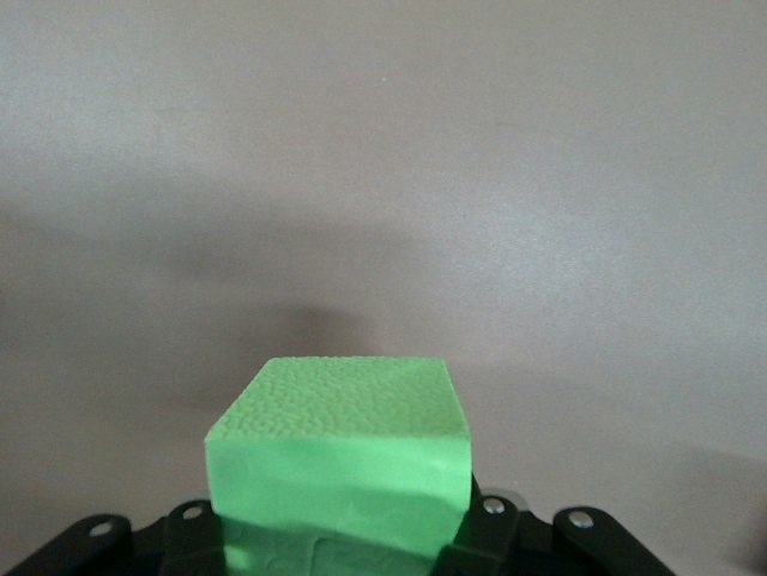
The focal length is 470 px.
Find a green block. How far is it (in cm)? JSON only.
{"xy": [350, 449], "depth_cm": 10.5}
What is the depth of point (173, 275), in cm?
25.0
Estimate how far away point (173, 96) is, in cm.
23.9
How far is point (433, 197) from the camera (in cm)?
24.3
